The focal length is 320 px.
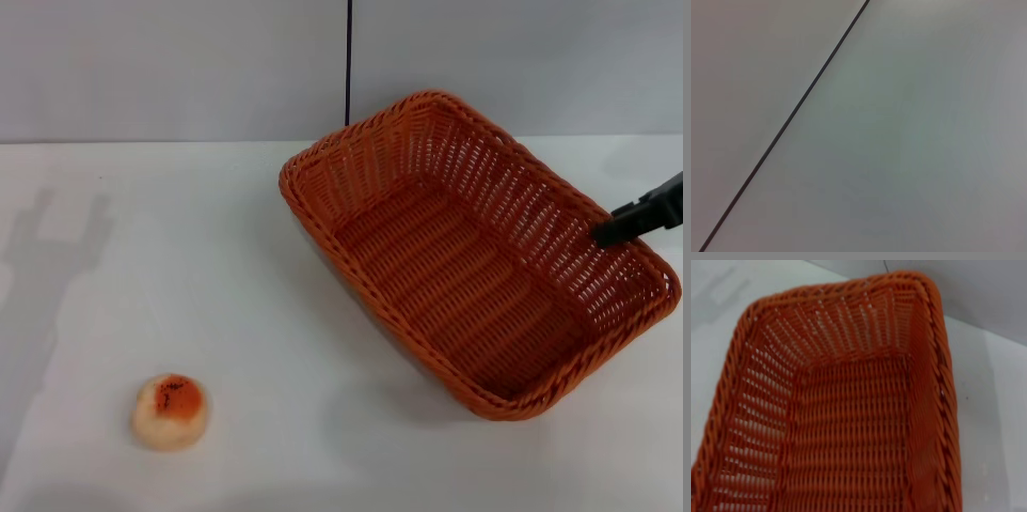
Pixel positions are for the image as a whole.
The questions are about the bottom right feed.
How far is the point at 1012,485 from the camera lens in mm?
254

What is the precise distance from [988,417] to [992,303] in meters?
0.10

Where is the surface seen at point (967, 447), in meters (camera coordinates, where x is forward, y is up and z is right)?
(0.276, -0.053, 0.091)

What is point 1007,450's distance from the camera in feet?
0.87

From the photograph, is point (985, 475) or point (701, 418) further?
point (701, 418)

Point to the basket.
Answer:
(849,418)

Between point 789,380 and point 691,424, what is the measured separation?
0.14 meters

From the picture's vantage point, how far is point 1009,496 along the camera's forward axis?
25.1cm

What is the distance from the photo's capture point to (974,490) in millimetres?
261

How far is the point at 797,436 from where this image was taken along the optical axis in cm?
33.7

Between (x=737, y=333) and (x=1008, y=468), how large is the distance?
0.27m

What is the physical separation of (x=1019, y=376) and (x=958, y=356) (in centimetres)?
5.8

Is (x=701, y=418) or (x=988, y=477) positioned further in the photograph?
(x=701, y=418)

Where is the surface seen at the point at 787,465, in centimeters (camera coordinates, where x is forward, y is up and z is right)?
(32.5, -8.0, -7.6)

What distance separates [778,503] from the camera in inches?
12.20

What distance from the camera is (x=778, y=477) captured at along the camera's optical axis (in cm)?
32.0

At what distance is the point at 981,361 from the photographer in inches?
12.05
